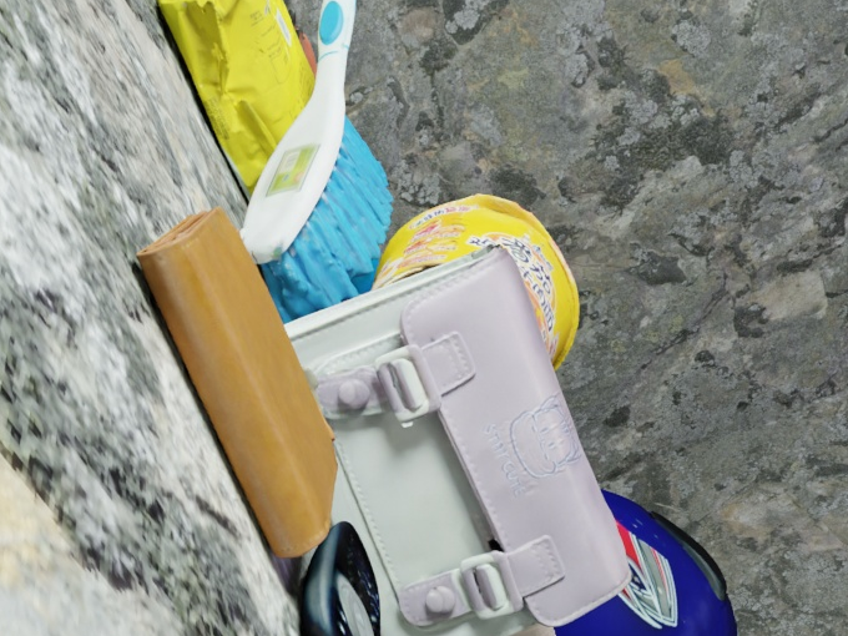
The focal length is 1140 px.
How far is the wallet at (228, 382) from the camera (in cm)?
47.6
